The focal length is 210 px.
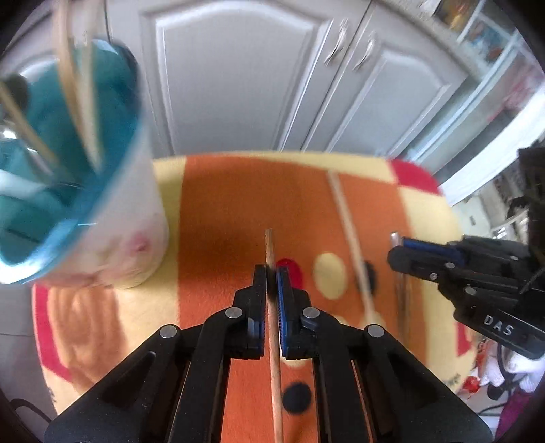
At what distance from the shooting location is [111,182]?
0.182 feet

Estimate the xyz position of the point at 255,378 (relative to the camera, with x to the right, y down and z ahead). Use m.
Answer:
(-0.011, 0.118, 0.128)

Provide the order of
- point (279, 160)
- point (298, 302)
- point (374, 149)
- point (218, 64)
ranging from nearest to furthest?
point (298, 302), point (279, 160), point (218, 64), point (374, 149)

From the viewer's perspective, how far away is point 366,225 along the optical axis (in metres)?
0.20

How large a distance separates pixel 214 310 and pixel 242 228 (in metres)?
0.07

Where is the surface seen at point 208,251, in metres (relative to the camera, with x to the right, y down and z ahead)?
(-0.048, 0.023, 0.161)

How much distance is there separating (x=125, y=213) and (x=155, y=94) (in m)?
0.38

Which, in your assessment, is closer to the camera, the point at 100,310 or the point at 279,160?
the point at 100,310

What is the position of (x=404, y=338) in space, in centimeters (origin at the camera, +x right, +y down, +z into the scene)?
(13.9, 11.8, 15.8)

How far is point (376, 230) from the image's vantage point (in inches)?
7.94

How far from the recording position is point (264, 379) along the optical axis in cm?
12.8

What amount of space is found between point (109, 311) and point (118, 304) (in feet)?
0.04

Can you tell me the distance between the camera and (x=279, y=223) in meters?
0.18

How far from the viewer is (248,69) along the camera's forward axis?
31.5 cm

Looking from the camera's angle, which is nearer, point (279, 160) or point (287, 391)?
point (287, 391)

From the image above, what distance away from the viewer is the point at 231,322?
0.07m

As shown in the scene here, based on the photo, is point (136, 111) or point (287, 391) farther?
point (287, 391)

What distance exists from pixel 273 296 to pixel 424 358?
0.21 m

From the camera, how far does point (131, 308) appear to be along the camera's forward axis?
129mm

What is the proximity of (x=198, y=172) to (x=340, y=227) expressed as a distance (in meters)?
0.15

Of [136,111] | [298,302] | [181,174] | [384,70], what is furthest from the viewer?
[384,70]

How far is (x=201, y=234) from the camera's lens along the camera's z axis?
166 millimetres

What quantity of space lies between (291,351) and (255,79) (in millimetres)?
427
